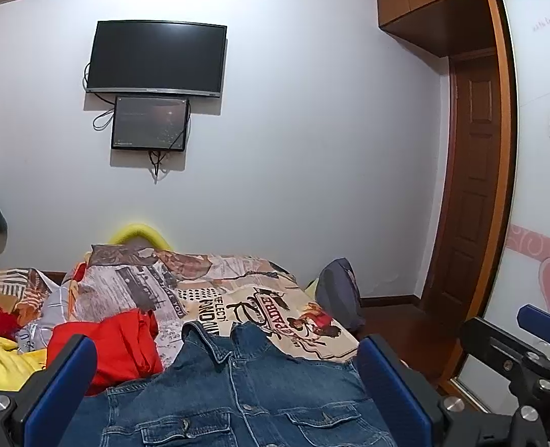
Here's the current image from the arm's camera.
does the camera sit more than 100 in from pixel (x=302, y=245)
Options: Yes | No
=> No
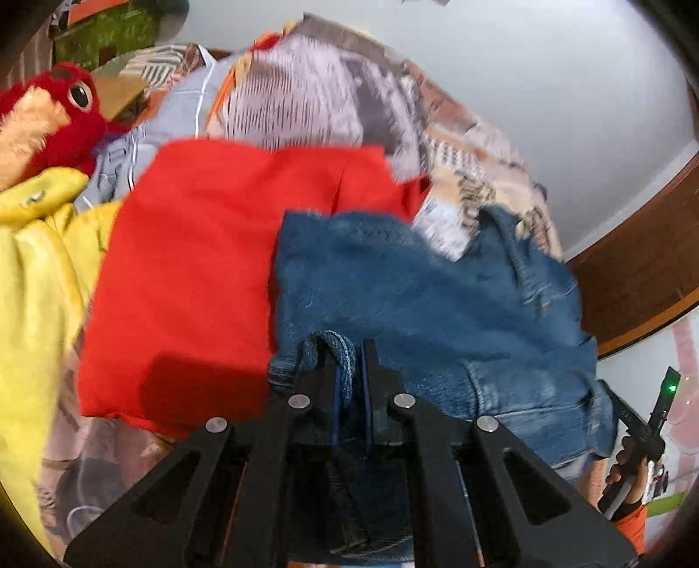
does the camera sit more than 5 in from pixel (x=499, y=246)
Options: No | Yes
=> Yes
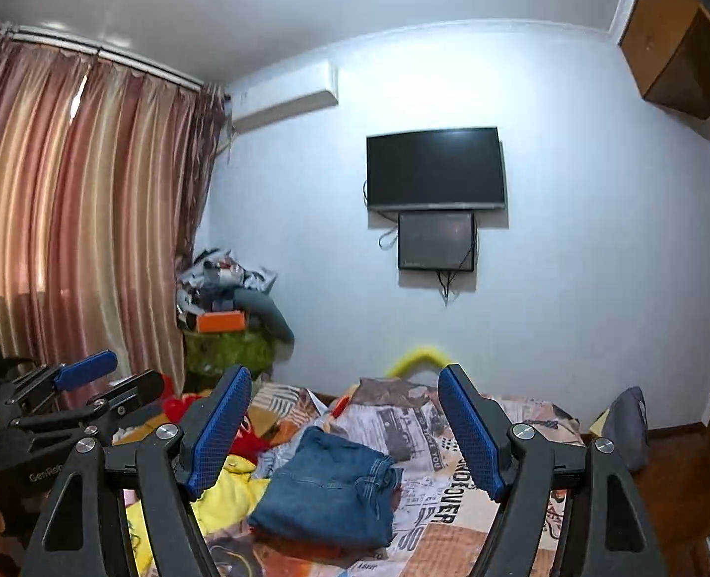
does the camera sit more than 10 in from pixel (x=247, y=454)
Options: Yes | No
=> Yes
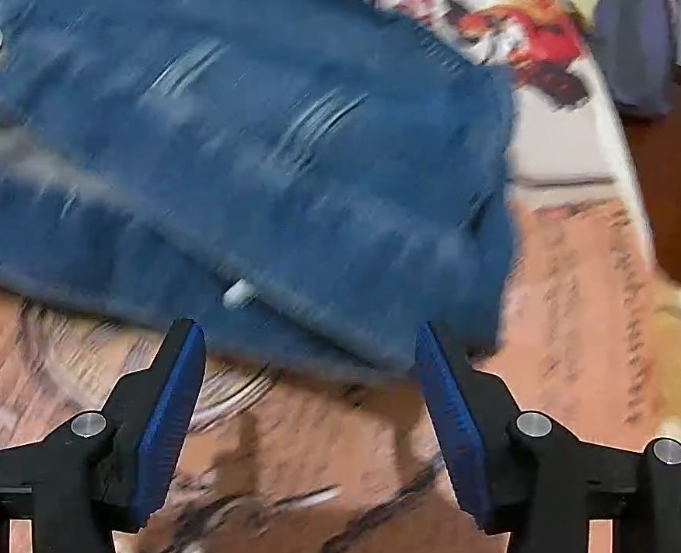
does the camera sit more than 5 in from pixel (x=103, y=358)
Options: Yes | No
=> Yes
